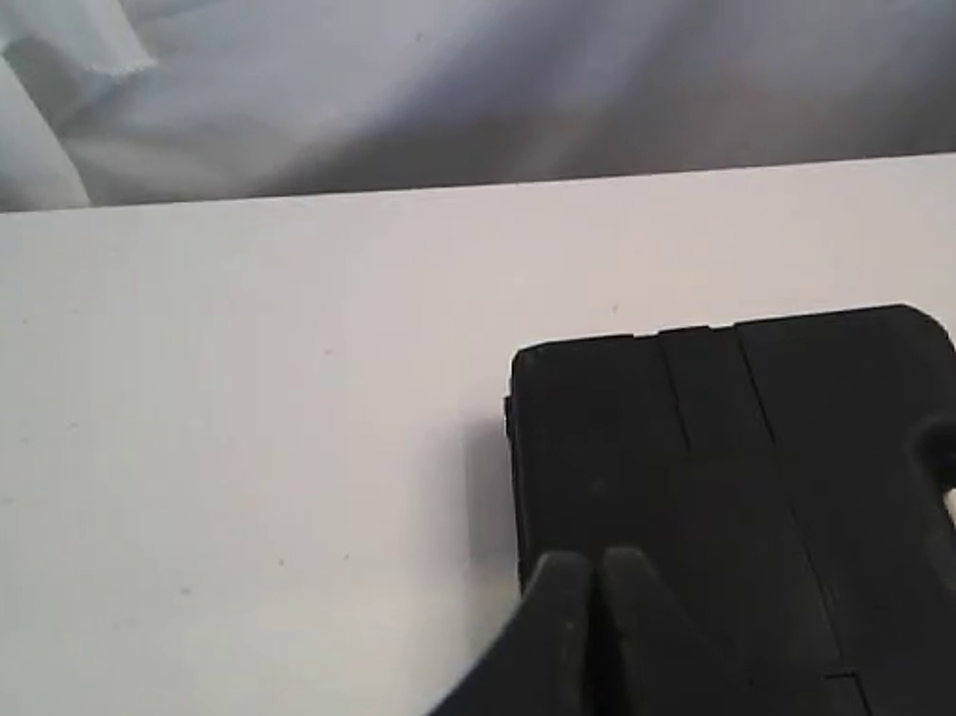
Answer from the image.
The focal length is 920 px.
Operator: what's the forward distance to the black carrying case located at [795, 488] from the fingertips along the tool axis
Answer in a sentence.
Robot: Moving straight along its axis, the tool tip reaches the level of the black carrying case located at [795, 488] after 25.3 centimetres.
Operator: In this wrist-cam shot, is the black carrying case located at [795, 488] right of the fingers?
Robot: yes
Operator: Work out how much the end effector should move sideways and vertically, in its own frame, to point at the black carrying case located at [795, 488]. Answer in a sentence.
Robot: Aligning the claw with the black carrying case located at [795, 488] in the end effector's frame takes 8.7 centimetres right and 9.7 centimetres down.
